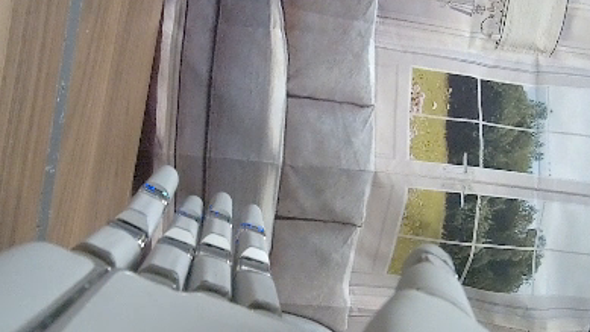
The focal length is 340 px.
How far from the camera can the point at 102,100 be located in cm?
35.4

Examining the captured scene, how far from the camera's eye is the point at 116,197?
0.438 m

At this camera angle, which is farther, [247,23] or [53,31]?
[247,23]

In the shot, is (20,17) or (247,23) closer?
(20,17)

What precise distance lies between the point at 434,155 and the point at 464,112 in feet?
0.301

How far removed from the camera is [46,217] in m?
0.267

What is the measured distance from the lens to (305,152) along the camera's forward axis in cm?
54.1

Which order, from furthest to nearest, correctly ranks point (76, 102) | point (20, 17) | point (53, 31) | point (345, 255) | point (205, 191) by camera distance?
point (345, 255) > point (205, 191) > point (76, 102) > point (53, 31) > point (20, 17)

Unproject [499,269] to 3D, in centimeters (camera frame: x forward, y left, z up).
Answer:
(58.6, -34.8, -16.6)

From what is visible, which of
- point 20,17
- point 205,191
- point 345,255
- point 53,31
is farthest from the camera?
point 345,255

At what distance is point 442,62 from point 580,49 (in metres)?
0.263

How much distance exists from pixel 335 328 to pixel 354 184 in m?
0.234

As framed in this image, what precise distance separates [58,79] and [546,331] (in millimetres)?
803

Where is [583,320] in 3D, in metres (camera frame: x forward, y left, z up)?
(0.644, -0.541, -0.273)

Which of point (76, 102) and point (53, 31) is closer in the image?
point (53, 31)

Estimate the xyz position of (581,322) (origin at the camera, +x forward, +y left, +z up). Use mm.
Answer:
(643, -538, -275)

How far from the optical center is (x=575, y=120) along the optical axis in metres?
0.644

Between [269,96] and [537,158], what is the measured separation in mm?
471

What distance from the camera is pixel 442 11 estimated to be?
632 mm

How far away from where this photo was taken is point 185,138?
1.718ft

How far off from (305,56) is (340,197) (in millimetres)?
217

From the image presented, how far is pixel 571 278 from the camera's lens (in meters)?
0.630

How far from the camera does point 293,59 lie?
1.863 ft
